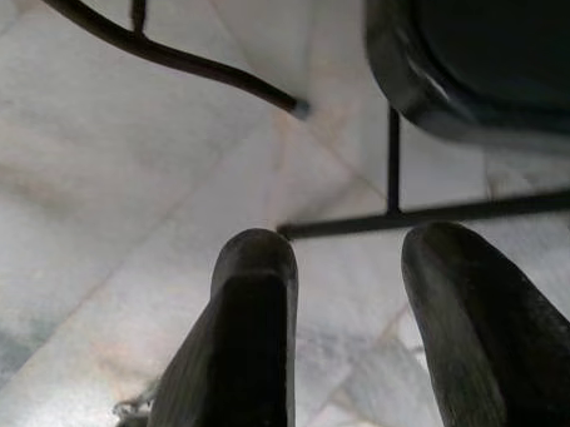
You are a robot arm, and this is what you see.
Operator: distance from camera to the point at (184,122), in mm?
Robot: 649
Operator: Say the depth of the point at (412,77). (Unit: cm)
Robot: 27.9
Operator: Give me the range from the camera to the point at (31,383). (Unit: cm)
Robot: 58.2
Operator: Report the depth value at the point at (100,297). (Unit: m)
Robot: 0.605
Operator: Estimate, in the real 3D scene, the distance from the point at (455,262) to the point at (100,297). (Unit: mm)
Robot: 588
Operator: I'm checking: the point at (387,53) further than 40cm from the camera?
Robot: no
